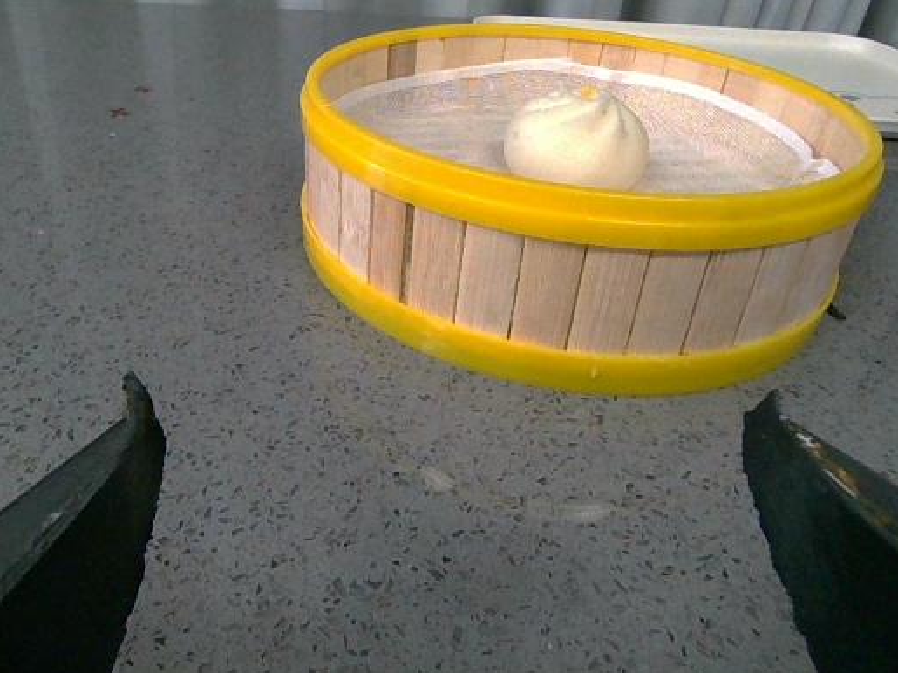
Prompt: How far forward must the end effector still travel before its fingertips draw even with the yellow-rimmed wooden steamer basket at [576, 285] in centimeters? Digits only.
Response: 9.5

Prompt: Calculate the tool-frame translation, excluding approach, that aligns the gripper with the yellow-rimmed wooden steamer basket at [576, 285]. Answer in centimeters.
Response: right: 4.6, down: 3.0

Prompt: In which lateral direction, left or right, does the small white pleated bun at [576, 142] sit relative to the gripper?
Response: right

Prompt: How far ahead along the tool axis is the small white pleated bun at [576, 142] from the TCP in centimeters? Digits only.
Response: 17.5

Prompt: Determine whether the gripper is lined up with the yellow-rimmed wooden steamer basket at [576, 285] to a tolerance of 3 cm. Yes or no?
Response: no

